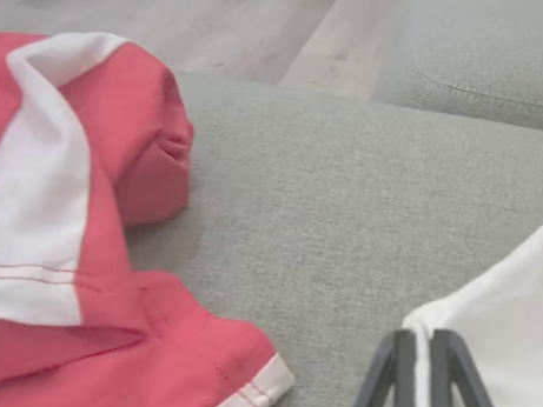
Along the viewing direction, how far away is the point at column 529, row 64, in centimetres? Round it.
55
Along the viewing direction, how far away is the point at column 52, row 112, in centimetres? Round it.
22
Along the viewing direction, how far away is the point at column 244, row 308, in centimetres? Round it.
21
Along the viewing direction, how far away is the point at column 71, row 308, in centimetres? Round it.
18
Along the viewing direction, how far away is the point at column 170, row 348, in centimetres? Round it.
18
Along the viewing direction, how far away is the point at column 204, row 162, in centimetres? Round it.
31
